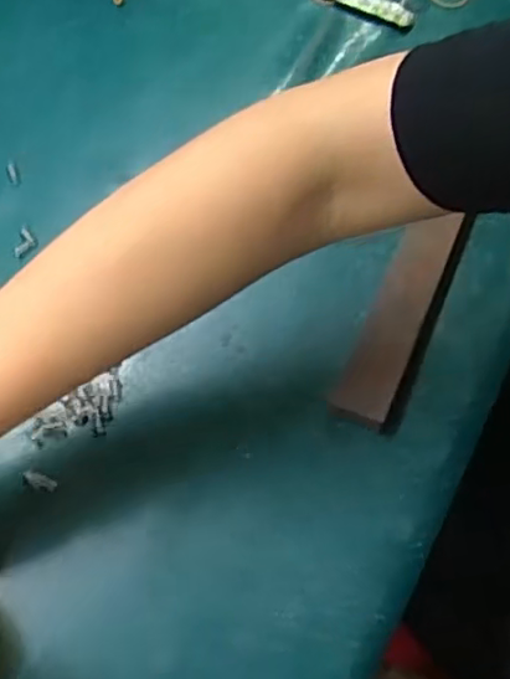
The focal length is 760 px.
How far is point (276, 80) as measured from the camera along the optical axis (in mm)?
530

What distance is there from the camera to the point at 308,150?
0.938 feet

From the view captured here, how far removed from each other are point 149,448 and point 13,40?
1.039 ft

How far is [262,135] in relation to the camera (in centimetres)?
29.0

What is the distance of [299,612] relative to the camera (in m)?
0.374

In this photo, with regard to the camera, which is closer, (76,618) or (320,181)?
(320,181)

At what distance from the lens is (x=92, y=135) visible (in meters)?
0.502

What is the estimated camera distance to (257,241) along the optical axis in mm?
309

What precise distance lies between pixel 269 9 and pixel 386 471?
1.157ft

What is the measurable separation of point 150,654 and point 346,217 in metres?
0.218

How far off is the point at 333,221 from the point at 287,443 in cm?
14.3

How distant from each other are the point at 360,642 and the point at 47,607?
148 millimetres

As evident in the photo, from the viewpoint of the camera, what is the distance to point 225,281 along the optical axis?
1.048ft

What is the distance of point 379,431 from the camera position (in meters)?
0.409

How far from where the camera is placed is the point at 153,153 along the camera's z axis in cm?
50.6

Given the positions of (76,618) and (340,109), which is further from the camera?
(76,618)

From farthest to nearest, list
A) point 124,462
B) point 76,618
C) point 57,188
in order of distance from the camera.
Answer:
point 57,188 → point 124,462 → point 76,618

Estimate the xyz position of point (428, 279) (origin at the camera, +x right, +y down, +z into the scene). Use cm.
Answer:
(9.7, -3.3, 42.0)

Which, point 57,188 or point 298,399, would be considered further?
point 57,188

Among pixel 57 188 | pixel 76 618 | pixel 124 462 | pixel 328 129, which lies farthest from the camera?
pixel 57 188

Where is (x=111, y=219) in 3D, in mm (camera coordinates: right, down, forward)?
(-56, -47, 296)

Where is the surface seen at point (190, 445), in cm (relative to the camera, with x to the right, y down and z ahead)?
(-3.4, 5.6, 41.4)

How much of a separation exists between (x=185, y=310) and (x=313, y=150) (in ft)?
0.287
